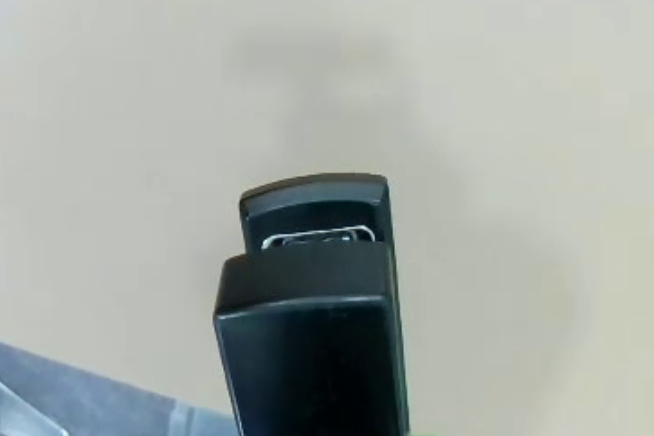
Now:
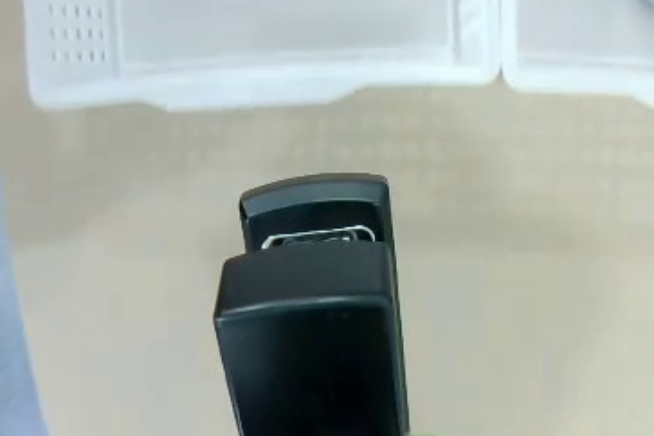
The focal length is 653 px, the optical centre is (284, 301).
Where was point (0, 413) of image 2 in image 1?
out of view
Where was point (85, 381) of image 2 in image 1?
out of view
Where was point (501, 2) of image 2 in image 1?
out of view
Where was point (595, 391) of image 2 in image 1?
[540, 99]
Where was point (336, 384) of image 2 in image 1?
on the gripper
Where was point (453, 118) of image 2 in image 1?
out of view
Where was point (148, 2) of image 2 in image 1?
out of view
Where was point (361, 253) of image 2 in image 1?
on the gripper
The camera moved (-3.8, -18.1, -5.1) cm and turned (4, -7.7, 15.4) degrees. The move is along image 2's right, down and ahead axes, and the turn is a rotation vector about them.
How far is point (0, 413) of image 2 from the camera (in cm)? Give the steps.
Same point in image 1: out of view, so can't triangulate
Depth by eye ≈ 163.5 cm
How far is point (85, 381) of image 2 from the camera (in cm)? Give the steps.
Same point in image 1: out of view, so can't triangulate
Depth by eye ≈ 42.4 cm
